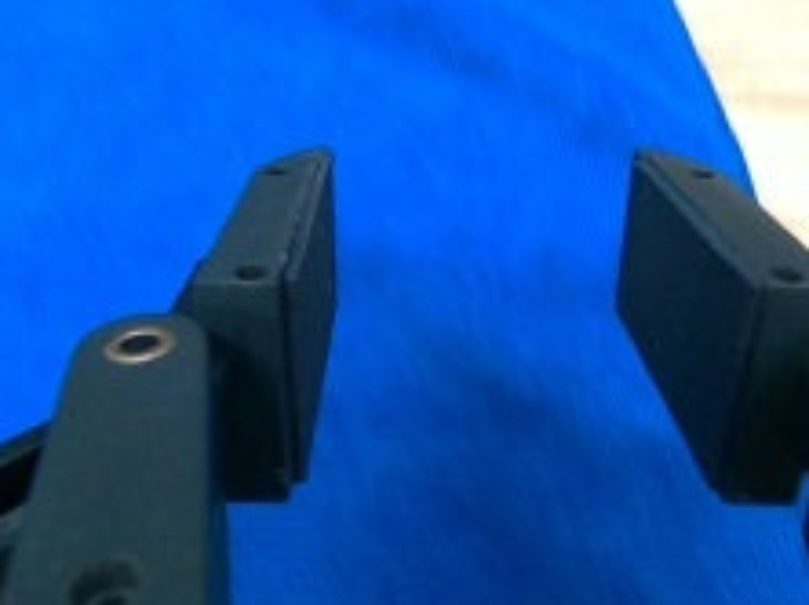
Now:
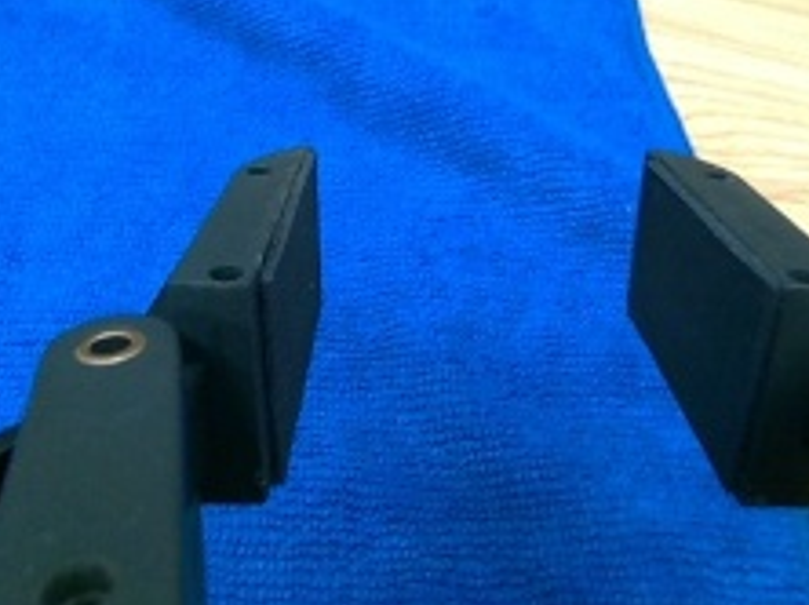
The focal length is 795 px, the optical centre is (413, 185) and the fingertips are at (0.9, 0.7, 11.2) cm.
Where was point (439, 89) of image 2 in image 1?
out of view
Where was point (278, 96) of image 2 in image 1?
[269, 8]
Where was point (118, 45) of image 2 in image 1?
out of view
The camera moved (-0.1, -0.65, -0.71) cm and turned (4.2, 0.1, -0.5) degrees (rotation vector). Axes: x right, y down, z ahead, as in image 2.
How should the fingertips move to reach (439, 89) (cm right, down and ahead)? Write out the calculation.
Match in image 1: out of view, so can't triangulate
Estimated depth ≈ 18.9 cm
Right of the camera = (x - centre x) · depth / focal length = (439 - 413) · 18.9 / 795 = 0.6 cm
Down from the camera = (y - centre y) · depth / focal length = (89 - 185) · 18.9 / 795 = -2.3 cm
Offset = (right, down, depth) - fingertips = (0.6, -2.3, 18.9) - (0.9, 0.7, 11.2) = (-0.3, -3.0, 7.7) cm
Between the fingers? no
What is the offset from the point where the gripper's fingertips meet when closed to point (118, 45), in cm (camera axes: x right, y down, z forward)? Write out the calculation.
Match in image 1: out of view, so can't triangulate
Estimated depth ≈ 20.3 cm
Right of the camera = (x - centre x) · depth / focal length = (118 - 413) · 20.3 / 795 = -7.5 cm
Down from the camera = (y - centre y) · depth / focal length = (45 - 185) · 20.3 / 795 = -3.6 cm
Offset = (right, down, depth) - fingertips = (-7.5, -3.6, 20.3) - (0.9, 0.7, 11.2) = (-8.4, -4.3, 9.1) cm
Between the fingers? no
